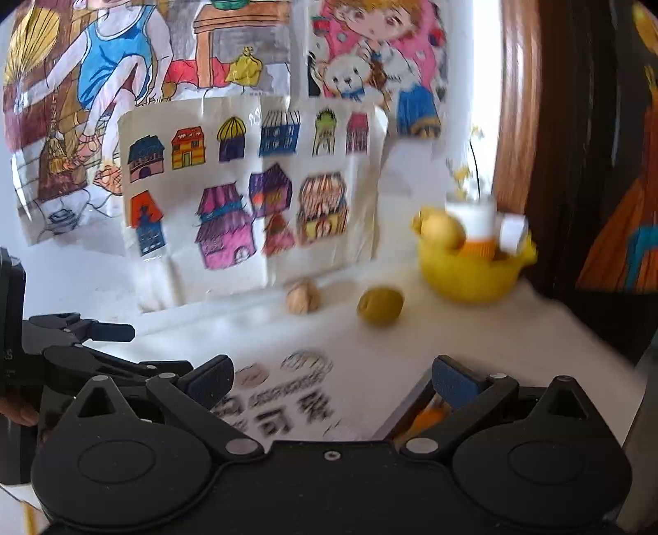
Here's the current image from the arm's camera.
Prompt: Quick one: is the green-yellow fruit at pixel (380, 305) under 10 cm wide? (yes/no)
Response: Yes.

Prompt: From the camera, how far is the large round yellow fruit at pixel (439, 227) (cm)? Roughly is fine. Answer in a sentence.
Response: In this image, the depth of the large round yellow fruit at pixel (439, 227) is roughly 39 cm.

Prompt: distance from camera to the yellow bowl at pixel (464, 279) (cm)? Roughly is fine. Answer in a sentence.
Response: From where the picture was taken, the yellow bowl at pixel (464, 279) is about 41 cm away.

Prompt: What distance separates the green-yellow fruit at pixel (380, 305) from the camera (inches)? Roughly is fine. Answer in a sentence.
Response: The depth of the green-yellow fruit at pixel (380, 305) is 15 in.

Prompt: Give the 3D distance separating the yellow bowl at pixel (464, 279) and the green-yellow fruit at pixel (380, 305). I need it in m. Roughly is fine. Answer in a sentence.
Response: Going straight from the yellow bowl at pixel (464, 279) to the green-yellow fruit at pixel (380, 305) covers 0.13 m.

